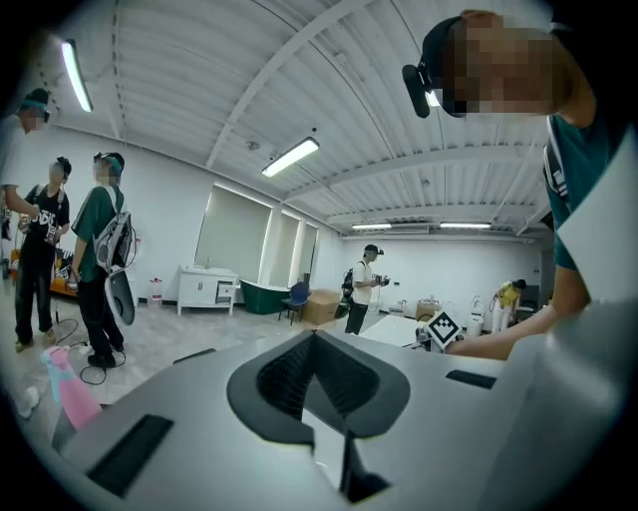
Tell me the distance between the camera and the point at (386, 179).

2.36 m

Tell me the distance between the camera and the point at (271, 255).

3.68 m

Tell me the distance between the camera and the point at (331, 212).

4.37 m

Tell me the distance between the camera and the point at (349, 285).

2.13 m

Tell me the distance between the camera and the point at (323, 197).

3.51 m

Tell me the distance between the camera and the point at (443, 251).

3.49 m

